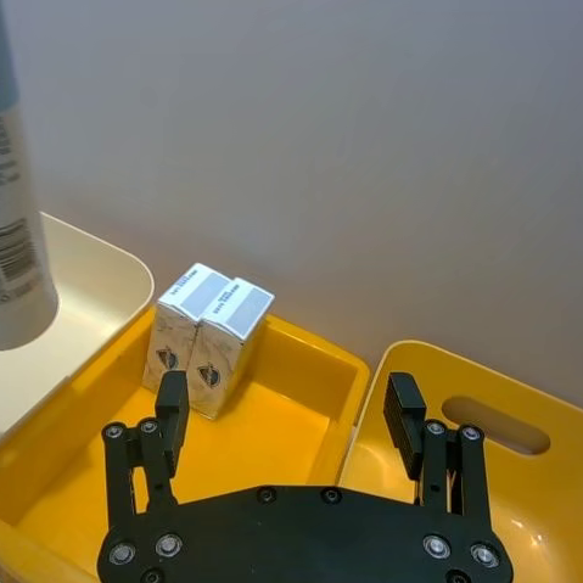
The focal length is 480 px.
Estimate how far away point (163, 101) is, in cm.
36.2
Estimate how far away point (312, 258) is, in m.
0.38
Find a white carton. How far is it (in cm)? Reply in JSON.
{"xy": [230, 321], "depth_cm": 34.6}
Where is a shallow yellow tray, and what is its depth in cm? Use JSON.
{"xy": [566, 495], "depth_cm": 36.3}
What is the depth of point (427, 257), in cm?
33.3
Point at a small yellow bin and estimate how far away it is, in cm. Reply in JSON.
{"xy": [31, 504], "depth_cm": 31.4}
